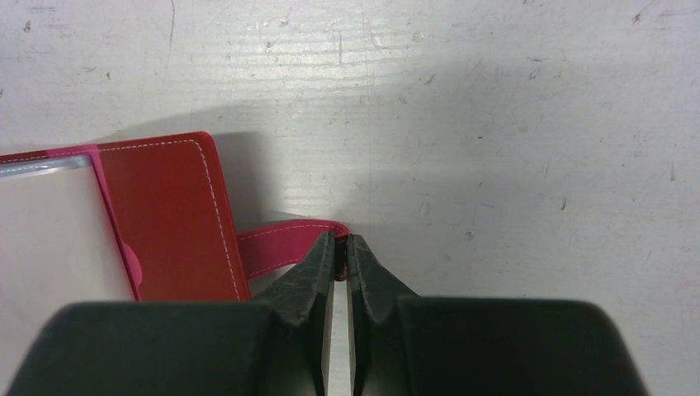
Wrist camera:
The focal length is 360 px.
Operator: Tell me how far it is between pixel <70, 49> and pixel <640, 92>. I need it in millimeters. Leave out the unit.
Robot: 225
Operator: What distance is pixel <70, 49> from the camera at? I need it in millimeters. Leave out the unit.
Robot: 149
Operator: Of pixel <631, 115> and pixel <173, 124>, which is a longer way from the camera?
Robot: pixel <173, 124>
